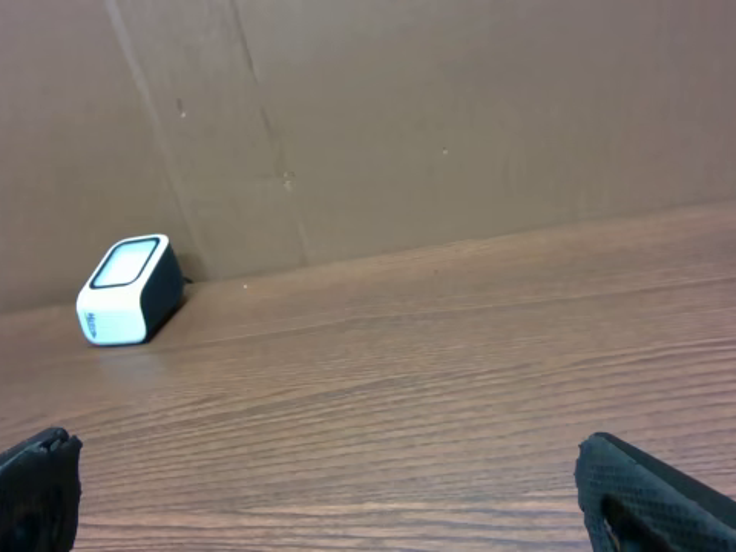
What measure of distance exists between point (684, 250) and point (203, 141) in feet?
1.78

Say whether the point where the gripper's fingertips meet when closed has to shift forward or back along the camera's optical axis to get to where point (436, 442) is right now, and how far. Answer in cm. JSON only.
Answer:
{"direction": "forward", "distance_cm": 24.8}

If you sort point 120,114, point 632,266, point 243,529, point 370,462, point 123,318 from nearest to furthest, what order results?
point 243,529
point 370,462
point 632,266
point 123,318
point 120,114

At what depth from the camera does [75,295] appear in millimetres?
729

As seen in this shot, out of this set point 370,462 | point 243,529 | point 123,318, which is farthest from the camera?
point 123,318

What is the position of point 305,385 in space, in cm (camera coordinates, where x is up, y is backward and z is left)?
(-9.5, -42.8, 5.4)

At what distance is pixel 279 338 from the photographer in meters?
0.51

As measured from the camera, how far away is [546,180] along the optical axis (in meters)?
0.59

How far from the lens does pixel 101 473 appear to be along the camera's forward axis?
0.38m

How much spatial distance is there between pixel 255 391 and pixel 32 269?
1.663 ft

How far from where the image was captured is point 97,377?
1.672 ft

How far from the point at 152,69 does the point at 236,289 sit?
0.924 feet

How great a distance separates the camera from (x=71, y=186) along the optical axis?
645mm

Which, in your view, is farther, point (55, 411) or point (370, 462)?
point (55, 411)

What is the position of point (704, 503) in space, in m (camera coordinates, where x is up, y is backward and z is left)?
(-0.031, -0.069, -0.045)

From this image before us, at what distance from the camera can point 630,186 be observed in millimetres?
585

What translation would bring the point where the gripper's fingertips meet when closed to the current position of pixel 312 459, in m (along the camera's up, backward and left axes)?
(-0.095, -0.255, 0.034)

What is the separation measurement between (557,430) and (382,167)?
1.204 ft

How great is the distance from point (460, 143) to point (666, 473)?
1.757 ft

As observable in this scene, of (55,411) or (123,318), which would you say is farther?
(123,318)

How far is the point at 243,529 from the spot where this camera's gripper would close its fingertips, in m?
0.26

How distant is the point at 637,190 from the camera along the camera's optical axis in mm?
587

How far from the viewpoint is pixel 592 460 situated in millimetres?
93

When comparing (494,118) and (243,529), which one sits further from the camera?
(494,118)

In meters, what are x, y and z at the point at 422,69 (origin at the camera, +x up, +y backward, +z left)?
(0.225, -0.545, -0.059)

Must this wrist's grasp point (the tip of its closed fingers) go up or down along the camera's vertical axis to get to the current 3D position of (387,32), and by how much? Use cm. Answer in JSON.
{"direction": "up", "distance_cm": 29.4}

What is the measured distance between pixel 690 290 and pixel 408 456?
293 mm
